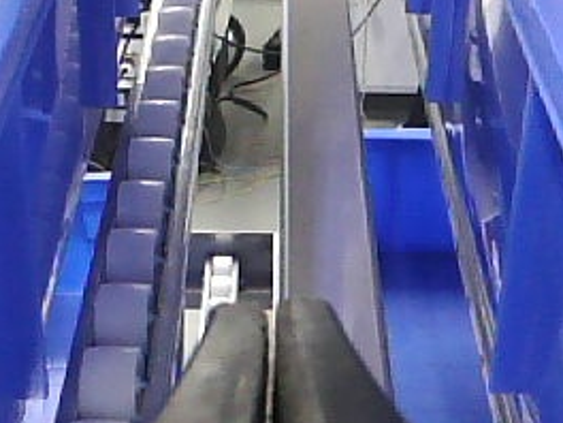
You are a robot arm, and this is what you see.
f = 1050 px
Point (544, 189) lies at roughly 32.0 cm from the camera.
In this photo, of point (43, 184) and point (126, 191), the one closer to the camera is point (43, 184).
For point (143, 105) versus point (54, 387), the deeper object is point (143, 105).
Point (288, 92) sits 54.8 cm from the camera.
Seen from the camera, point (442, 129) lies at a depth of 59.3 cm.
